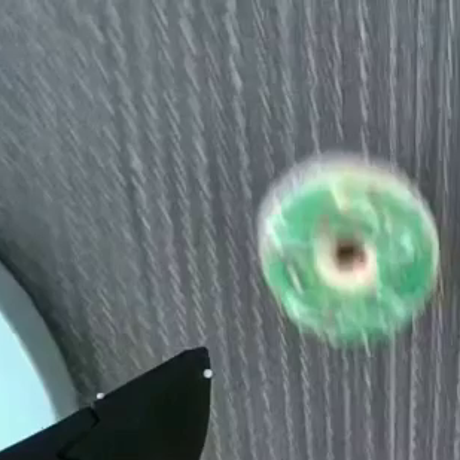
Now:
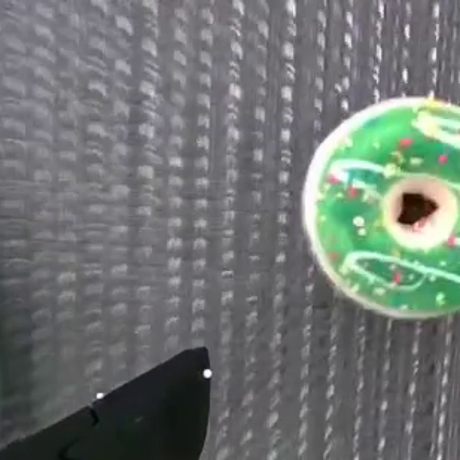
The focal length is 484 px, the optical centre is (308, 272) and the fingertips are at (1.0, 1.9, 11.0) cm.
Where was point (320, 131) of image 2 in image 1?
[274, 174]
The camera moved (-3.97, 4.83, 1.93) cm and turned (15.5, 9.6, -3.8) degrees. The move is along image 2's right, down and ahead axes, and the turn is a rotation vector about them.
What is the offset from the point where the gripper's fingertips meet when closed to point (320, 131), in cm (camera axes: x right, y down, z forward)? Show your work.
In image 1: (274, 174)
Lens distortion: small
Corrected for the turn = (274, 174) rotated by (-15.5, -9.6, 3.8) degrees = (194, 301)
Disparity in y = 301 - 131 = 170 px
Pixels from centre = 301 - 272 = 29 px
Depth = (focal length * move down - pixels from centre * move ahead) / disparity = (484 * 4.83 - 29 * 1.93) / 170 = (2337.72 - 55.97) / 170 = 2281.75 / 170 = 13.4 cm
Right of the camera = (x - centre x) * depth / focal length = (320 - 308) * 13.4 / 484 = 0.3 cm
Down from the camera = (y - centre y) * depth / focal length = (131 - 272) * 13.4 / 484 = -3.9 cm
From the fingertips = (right, down, depth) - fingertips = (0.3, -3.9, 13.4) - (1.0, 1.9, 11.0) = (-0.7, -5.8, 2.4) cm
Between the fingers? no
